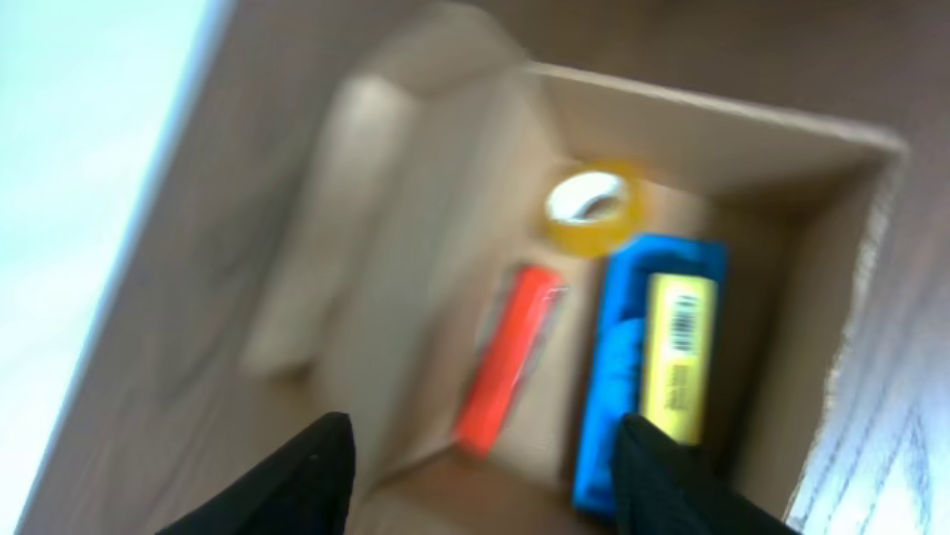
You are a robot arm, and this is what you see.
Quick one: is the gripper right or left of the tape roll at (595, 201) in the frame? Left
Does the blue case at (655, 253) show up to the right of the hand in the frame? Yes
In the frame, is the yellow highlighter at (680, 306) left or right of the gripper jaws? Right
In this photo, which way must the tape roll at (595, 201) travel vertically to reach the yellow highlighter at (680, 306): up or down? Down
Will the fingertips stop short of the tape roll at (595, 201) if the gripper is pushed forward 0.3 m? No
